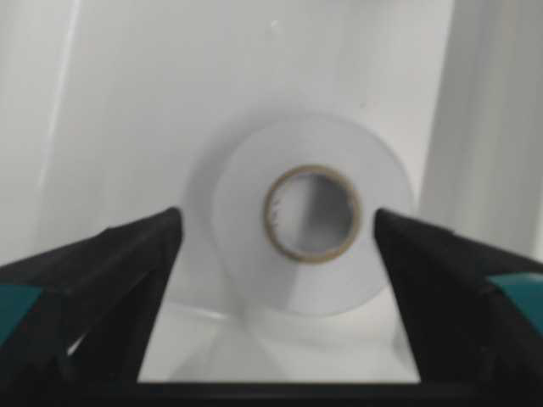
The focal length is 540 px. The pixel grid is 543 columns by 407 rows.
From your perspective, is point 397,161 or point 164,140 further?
point 164,140

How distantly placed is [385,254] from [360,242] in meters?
0.039

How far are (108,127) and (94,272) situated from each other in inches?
5.17

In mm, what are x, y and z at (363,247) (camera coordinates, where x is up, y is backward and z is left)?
(-17, -193, -36)

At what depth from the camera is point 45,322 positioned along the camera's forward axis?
9.1 cm

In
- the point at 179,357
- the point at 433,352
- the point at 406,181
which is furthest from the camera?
the point at 179,357

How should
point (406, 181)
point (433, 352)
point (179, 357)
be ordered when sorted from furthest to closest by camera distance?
point (179, 357) > point (406, 181) > point (433, 352)

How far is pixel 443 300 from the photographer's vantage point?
4.35 inches

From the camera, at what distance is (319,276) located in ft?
0.636

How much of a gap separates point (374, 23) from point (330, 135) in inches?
2.20

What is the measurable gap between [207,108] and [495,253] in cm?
14.0

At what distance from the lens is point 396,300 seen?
14.4 centimetres

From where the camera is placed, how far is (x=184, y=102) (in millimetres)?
224

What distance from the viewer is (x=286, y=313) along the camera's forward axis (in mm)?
213

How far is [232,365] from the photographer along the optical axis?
0.702ft

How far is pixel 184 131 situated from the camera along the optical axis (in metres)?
0.223

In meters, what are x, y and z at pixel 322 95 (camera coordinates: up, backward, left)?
(0.042, -0.217, -0.024)

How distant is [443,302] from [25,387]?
79mm

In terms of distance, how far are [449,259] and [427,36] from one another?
13.2 cm

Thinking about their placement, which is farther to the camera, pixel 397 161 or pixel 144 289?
pixel 397 161

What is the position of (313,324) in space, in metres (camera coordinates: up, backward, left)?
(-0.048, -0.210, -0.020)

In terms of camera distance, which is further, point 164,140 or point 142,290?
point 164,140

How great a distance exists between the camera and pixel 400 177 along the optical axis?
195 millimetres
